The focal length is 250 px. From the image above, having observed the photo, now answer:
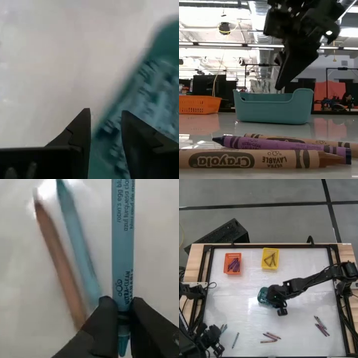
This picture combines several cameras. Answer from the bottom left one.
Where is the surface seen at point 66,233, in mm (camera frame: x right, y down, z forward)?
(-13, -20, 142)

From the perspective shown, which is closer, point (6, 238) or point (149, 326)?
point (149, 326)

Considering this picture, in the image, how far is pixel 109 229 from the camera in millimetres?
144

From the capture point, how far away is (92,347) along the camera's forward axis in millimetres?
65

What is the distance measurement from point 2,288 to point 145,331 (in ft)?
0.314

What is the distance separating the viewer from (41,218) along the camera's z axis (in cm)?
14.0

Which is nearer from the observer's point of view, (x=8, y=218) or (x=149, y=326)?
(x=149, y=326)

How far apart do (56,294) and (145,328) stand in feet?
0.256

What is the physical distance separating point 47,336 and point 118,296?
0.068m

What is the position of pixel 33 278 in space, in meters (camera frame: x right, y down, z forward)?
(-0.031, 0.006, 0.143)

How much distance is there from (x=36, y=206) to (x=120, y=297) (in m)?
0.075

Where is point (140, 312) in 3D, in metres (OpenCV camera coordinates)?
(0.018, 0.015, 0.089)

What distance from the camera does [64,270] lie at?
14.3 cm

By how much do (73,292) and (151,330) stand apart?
2.99 inches

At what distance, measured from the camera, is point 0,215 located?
0.140 metres

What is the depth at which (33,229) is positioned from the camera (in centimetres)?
14.1

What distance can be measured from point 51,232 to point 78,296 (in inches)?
1.54

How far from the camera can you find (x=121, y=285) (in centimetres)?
9.5

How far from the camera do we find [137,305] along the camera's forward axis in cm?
9.5

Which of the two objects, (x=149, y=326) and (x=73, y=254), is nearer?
(x=149, y=326)

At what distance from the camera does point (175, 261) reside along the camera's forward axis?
14.1 centimetres
